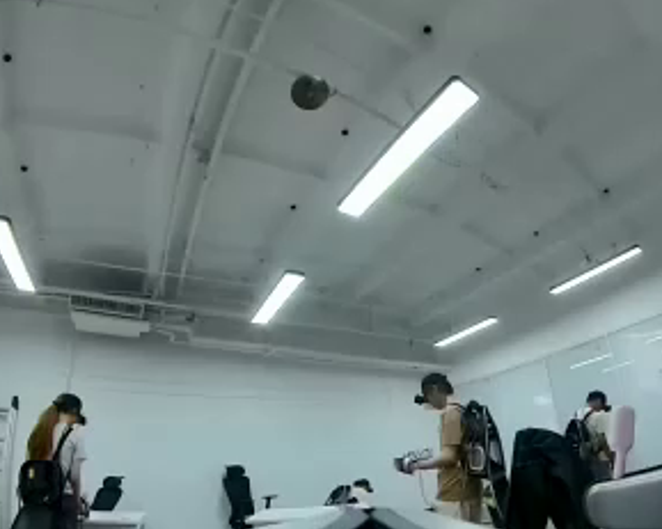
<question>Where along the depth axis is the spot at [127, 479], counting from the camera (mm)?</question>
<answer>Roughly 3281 mm</answer>
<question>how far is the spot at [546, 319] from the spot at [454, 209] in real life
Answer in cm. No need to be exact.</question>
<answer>Roughly 271 cm</answer>
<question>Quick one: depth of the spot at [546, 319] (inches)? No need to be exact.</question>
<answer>Roughly 192 in</answer>
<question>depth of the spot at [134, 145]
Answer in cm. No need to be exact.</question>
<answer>Roughly 260 cm</answer>
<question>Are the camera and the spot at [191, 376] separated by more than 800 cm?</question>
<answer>No</answer>
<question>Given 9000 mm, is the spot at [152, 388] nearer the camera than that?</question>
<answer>Yes</answer>
